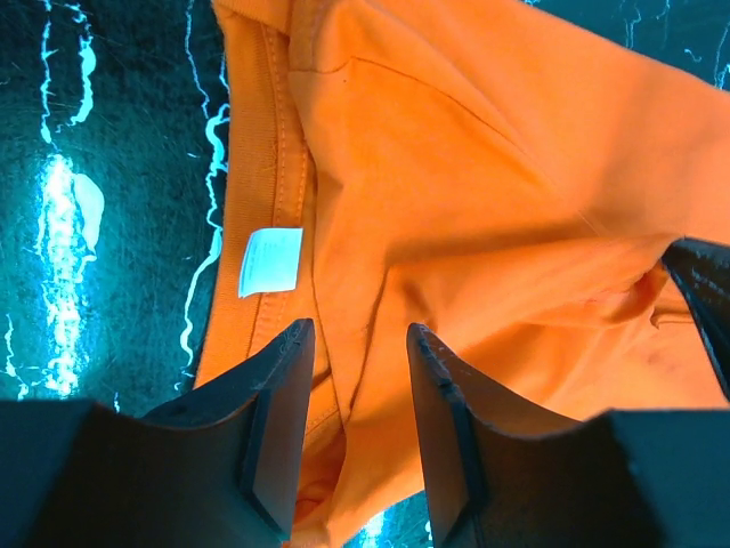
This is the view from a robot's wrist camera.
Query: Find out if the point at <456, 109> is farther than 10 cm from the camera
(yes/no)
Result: yes
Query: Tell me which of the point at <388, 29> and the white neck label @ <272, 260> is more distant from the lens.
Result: the white neck label @ <272, 260>
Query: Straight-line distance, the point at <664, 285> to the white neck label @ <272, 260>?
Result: 21.0 cm
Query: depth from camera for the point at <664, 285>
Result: 24.0 cm
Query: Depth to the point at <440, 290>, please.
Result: 19.5 cm
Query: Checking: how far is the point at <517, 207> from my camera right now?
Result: 20.8 cm
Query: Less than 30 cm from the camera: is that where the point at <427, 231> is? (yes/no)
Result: yes
